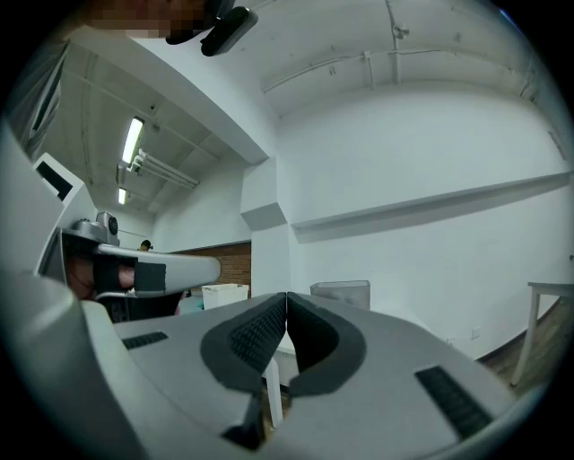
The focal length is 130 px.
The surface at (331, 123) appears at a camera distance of 3.8 ft.
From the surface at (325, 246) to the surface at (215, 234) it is 4.4 ft.
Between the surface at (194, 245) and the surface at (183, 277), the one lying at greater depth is the surface at (194, 245).
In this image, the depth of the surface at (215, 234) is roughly 5.3 ft.
